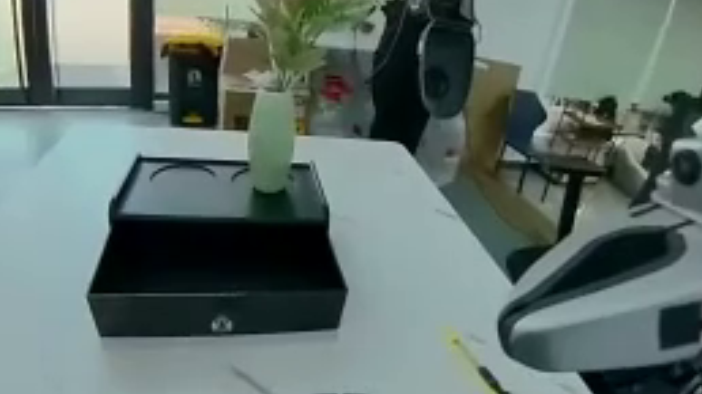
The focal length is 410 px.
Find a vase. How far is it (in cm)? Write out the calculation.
Location: (273, 107)
Edges: (272, 91), (272, 191)
Span in pixels = 191 - 91 = 100 px
Actual span: about 12.2 cm
Distance = focal length * actual span / span in pixels = 410 * 12.2 / 100 = 50.0 cm
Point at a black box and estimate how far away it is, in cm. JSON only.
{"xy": [199, 256], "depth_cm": 45.1}
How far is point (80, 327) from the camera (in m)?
0.358
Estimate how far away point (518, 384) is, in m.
0.382
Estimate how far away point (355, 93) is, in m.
2.398
